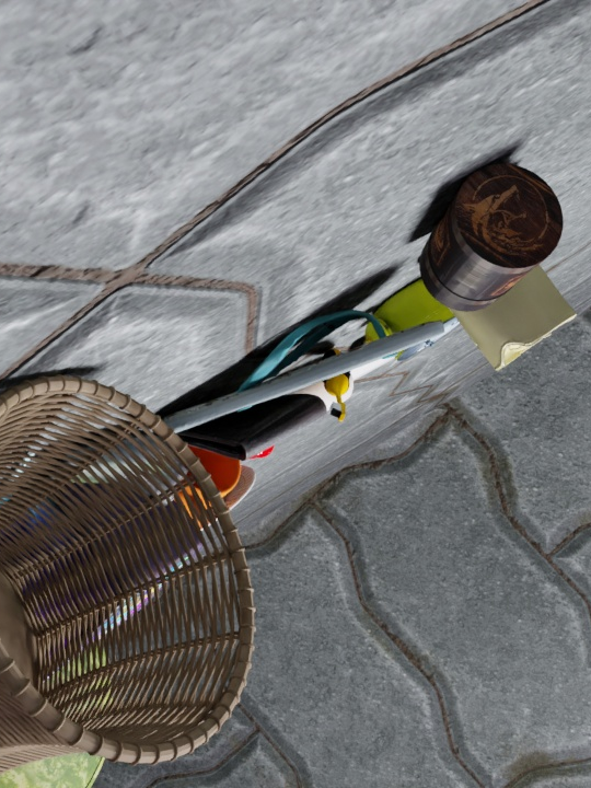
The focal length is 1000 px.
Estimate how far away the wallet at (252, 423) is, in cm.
92.2
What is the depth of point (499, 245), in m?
0.728
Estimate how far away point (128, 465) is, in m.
0.782
